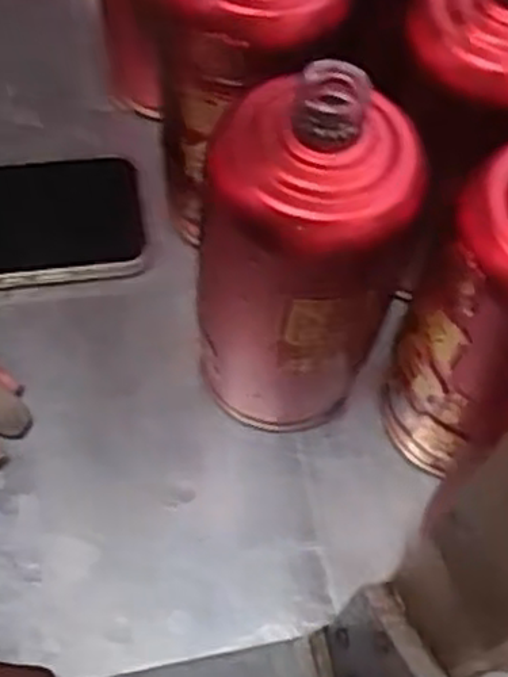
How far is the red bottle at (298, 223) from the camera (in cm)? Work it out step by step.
Endpoints: (352, 63), (233, 417)
Physical size ~ 15.3 cm
Size in pixels = sqrt((352 - 233)**2 + (417 - 63)**2) = 373 px
Focal length ~ 940 px
Depth = focal length * physical size / size in pixels = 940 * 15.3 / 373 = 38.6 cm
